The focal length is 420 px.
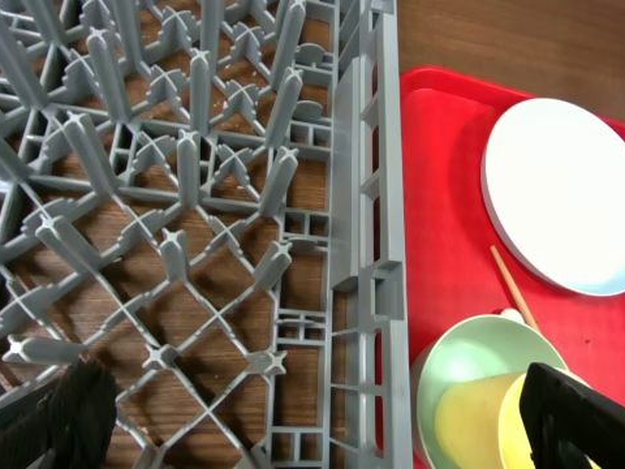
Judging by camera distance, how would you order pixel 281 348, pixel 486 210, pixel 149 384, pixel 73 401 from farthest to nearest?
pixel 486 210
pixel 281 348
pixel 149 384
pixel 73 401

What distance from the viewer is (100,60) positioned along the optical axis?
224 millimetres

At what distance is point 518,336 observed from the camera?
0.935ft

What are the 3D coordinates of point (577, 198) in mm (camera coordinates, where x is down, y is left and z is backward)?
(-33, -244, -382)

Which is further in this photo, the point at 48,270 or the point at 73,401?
the point at 48,270

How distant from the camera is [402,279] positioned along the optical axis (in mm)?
210

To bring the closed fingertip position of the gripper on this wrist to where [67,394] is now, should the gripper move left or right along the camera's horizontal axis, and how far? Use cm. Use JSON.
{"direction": "left", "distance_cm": 4.6}

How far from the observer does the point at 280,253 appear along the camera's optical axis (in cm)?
20.1

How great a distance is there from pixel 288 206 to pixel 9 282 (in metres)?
0.177

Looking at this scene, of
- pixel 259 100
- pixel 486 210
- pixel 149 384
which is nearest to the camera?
pixel 149 384

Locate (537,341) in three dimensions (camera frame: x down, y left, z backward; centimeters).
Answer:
(7.2, -15.1, -27.9)

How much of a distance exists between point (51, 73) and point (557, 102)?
41.7 cm

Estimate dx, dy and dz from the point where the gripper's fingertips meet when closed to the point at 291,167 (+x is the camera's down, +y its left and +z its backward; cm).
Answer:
(-6.9, 1.2, -12.8)

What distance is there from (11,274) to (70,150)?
0.285 feet

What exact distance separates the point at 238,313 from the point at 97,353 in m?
0.087

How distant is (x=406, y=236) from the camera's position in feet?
1.080

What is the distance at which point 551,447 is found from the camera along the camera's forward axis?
83 millimetres

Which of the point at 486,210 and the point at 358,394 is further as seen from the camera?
the point at 486,210

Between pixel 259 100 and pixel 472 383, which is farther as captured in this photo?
pixel 259 100

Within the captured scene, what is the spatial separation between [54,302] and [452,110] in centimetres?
34.5

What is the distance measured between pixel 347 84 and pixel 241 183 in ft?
0.351

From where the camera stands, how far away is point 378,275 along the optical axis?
227 mm

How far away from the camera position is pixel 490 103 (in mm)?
391

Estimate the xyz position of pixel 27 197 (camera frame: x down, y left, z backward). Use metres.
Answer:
(-0.023, 0.177, -0.264)

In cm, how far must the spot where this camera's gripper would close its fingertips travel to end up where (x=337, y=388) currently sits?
18.7

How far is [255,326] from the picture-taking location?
280 millimetres

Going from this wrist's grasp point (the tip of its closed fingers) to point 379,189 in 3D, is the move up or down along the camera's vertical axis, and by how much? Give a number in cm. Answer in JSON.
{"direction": "up", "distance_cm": 5.9}
